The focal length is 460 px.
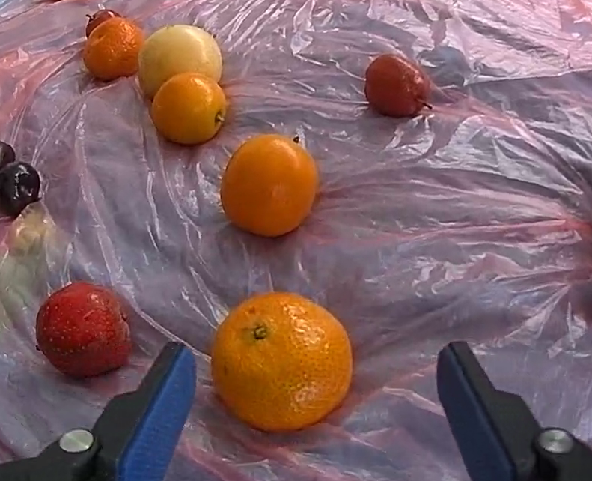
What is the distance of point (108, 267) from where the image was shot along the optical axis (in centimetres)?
18.3

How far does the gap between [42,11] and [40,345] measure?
371 mm

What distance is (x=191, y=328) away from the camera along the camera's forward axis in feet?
0.536

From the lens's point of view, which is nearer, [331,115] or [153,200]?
[153,200]

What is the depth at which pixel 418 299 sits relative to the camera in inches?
6.24

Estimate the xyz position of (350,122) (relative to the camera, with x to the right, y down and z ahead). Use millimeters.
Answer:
(27, -58, 222)

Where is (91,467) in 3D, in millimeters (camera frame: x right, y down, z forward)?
(-37, 41, 70)

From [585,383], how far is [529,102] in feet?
0.508

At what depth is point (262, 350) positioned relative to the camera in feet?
0.431

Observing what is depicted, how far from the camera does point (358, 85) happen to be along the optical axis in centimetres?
23.9

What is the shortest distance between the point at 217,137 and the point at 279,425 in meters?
0.151

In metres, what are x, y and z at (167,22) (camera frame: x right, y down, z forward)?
(-0.101, -0.168, 0.320)

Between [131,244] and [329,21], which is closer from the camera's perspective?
[131,244]

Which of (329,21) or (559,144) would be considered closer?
(559,144)

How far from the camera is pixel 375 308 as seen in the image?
15.9 centimetres

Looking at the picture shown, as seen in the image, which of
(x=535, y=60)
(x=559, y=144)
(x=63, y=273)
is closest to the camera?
(x=63, y=273)

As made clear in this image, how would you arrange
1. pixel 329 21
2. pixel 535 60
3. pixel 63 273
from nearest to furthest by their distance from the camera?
pixel 63 273
pixel 535 60
pixel 329 21

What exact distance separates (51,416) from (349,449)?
0.103 metres

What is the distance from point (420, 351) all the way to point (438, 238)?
4.9cm

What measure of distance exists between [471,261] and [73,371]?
152 millimetres

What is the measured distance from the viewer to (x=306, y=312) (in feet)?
0.456

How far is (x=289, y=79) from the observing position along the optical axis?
9.76 inches

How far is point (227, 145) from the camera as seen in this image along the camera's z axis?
0.225 meters
